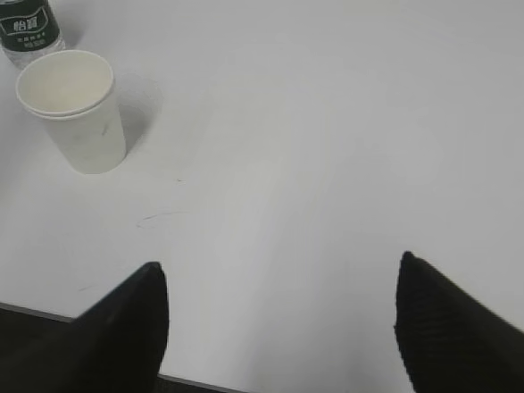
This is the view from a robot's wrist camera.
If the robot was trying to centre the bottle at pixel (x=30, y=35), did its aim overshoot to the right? yes
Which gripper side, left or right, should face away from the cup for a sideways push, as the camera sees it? right
